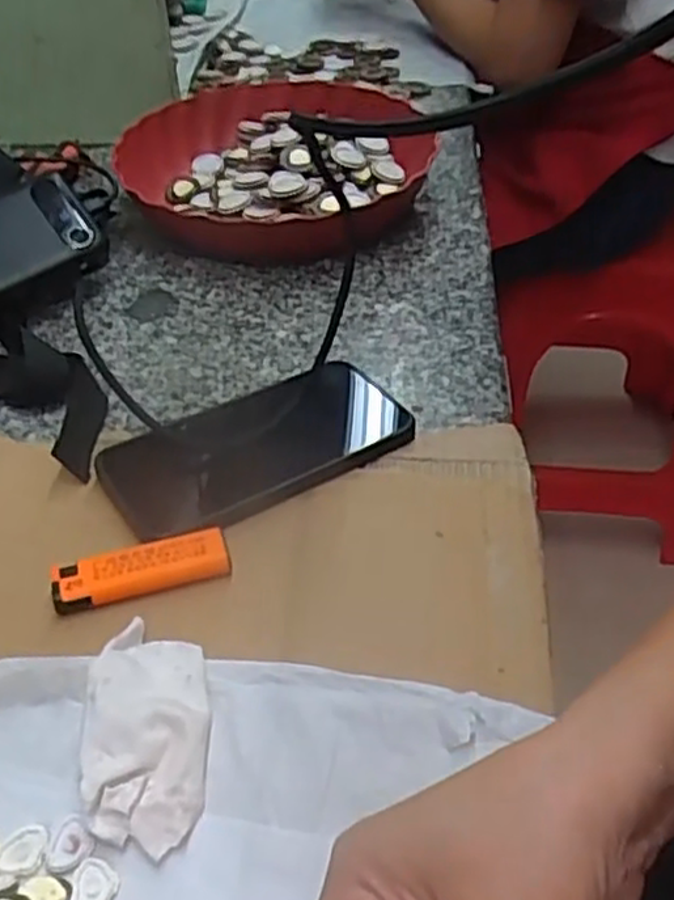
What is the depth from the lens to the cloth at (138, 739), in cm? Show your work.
Opposite edges: (138, 617), (118, 847)
Actual span across the line of sight: about 8.9 cm
Apparent span = sqrt((138 - 118)^2 + (847 - 617)^2) = 231 px
Focal length: about 850 px
Depth = focal length * actual span / apparent span = 850 * 8.9 / 231 = 32.7 cm
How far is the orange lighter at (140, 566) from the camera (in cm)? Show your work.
Opposite edges: (51, 592), (227, 549)
Actual span across the line of sight: about 8.4 cm
Apparent span = sqrt((227 - 51)^2 + (592 - 549)^2) = 181 px
Depth = focal length * actual span / apparent span = 850 * 8.4 / 181 = 39.4 cm
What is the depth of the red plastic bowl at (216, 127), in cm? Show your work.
Opposite edges: (111, 165), (432, 165)
Actual span across the line of sight: about 26.0 cm
Apparent span = 432 - 111 = 321 px
Depth = focal length * actual span / apparent span = 850 * 26.0 / 321 = 68.8 cm
